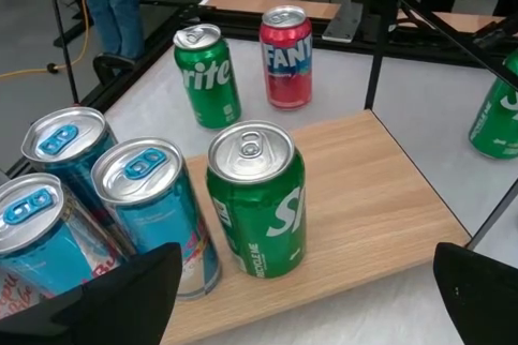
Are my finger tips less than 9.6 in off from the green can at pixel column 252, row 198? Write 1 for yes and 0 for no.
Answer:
1
